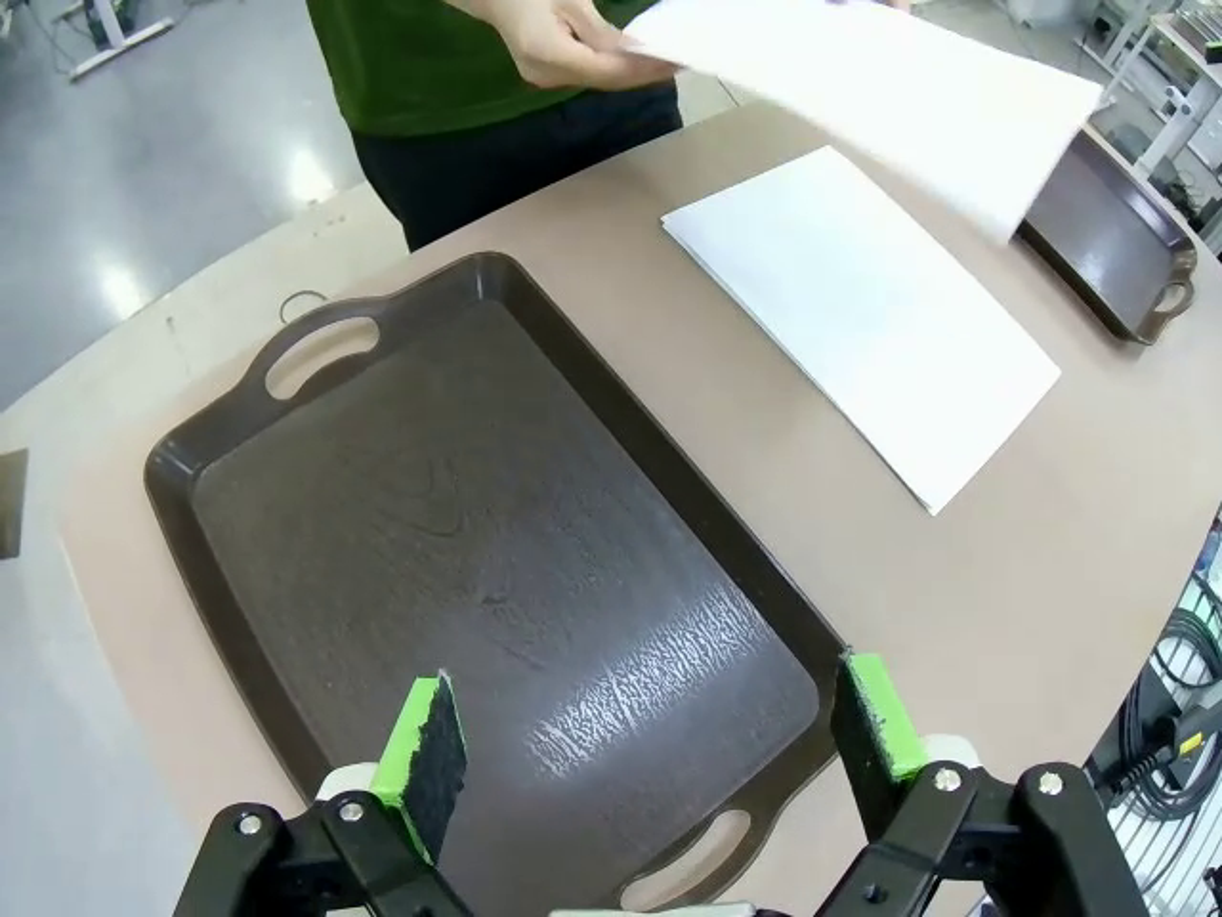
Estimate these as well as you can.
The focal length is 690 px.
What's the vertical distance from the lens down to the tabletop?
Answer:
0.393m
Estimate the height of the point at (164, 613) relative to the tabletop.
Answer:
0.000m
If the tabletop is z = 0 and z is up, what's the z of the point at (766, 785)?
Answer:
0.016m
